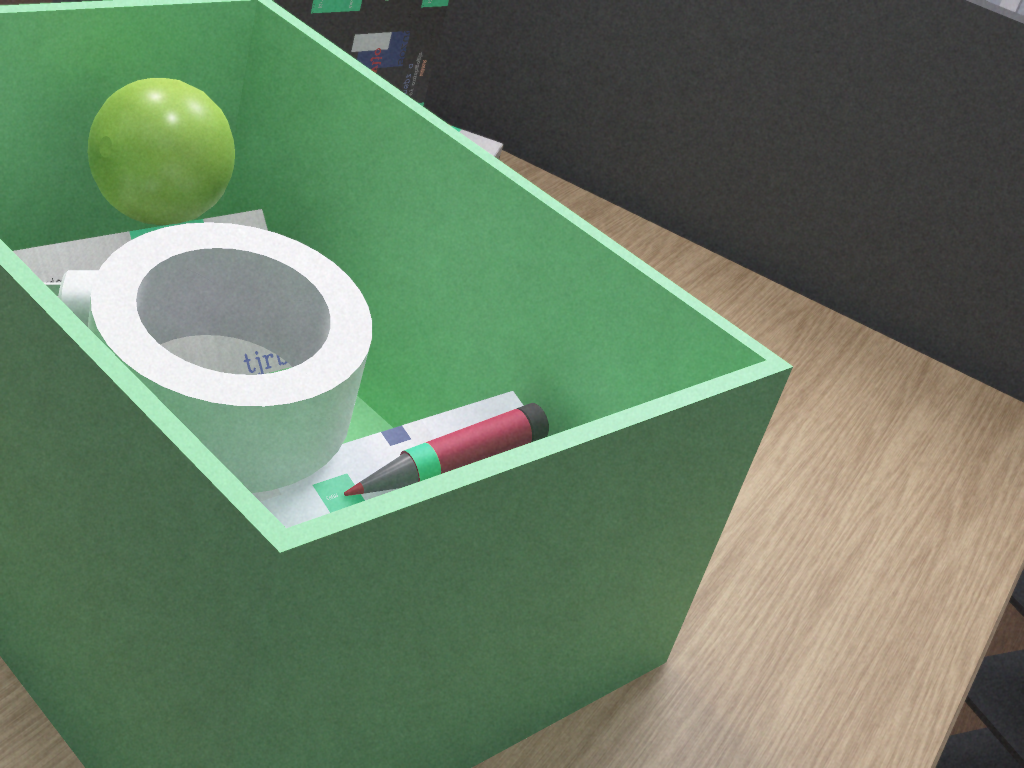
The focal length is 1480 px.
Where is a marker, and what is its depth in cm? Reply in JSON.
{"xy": [458, 449], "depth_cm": 62.2}
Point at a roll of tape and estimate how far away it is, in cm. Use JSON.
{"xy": [252, 306], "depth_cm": 63.1}
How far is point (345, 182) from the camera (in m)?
0.777
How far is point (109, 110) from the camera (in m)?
0.709
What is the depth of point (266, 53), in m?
0.801
